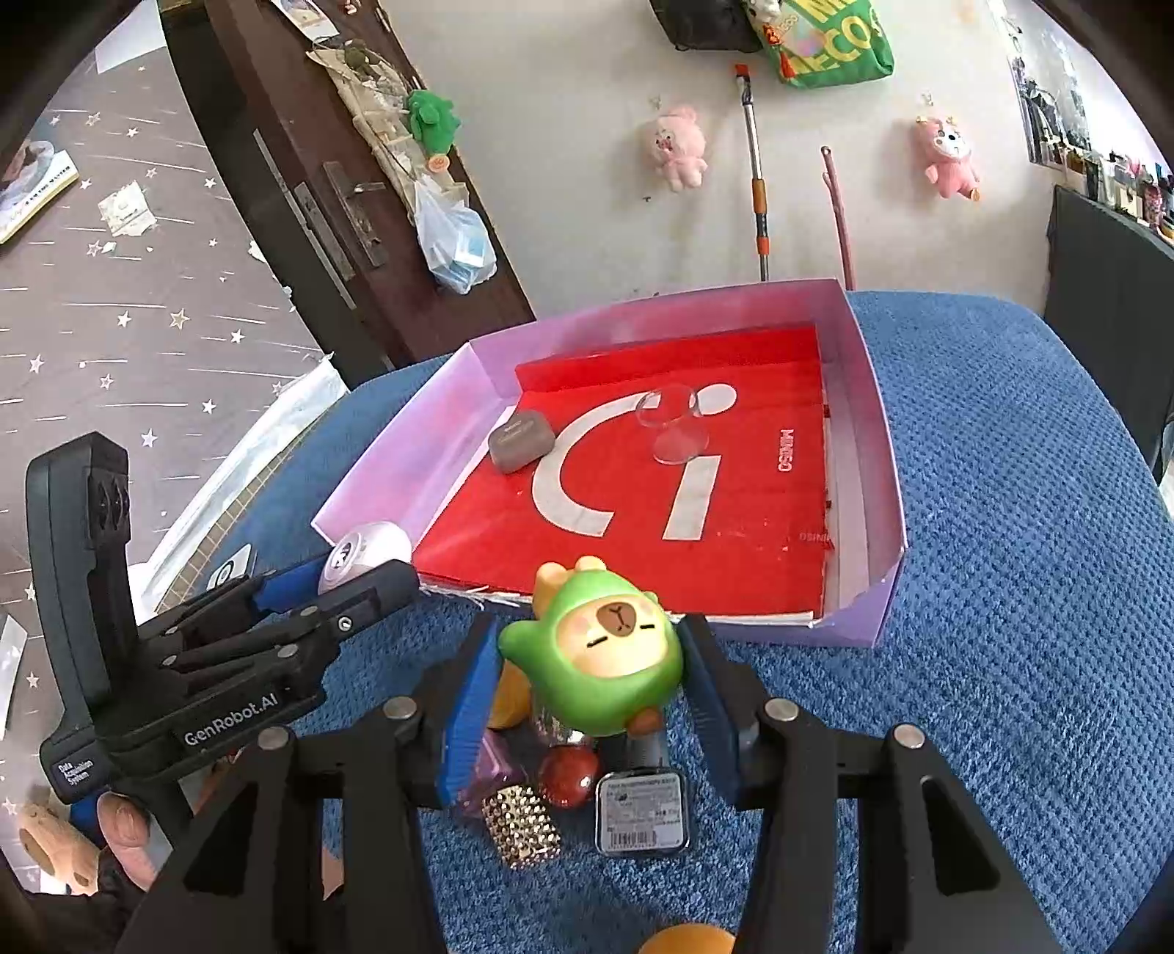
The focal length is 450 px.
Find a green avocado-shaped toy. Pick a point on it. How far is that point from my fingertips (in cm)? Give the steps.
Where the fingertips would meet: at (591, 634), depth: about 12.9 cm
Green avocado-shaped toy: at (601, 657), depth: about 9.7 cm
Forward = object depth - fingertip depth = 9.7 - 12.9 = -3.2 cm
Right of the fingertips: about 0.2 cm
Down from the fingertips: about -0.3 cm
Distance = sqrt(forward^2 + right^2 + down^2) = sqrt((-3.2)^2 + 0.2^2 + (-0.3)^2) = 3.2 cm
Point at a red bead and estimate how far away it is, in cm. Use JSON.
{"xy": [569, 773], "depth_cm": 14.9}
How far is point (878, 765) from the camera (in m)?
0.060
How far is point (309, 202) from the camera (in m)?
0.568
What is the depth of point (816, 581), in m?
0.180
